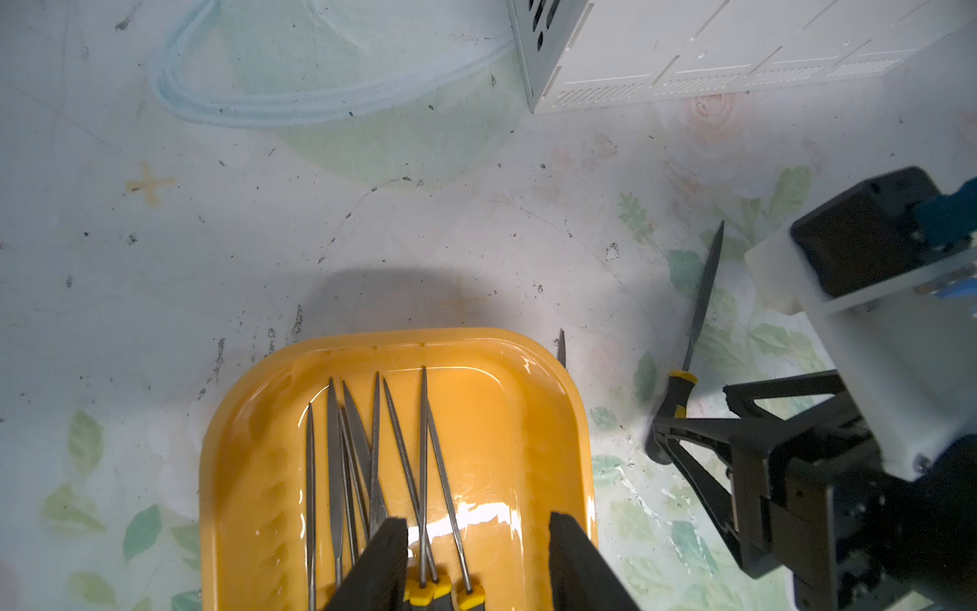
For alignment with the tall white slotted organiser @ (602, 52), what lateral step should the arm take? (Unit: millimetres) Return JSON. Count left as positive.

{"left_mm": -71}

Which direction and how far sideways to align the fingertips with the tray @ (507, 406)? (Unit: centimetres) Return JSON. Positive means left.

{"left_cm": -1.9}

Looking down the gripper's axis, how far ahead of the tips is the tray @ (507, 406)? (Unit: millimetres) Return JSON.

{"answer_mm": 114}

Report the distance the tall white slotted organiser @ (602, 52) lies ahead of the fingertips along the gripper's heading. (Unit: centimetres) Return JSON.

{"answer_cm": 17.8}

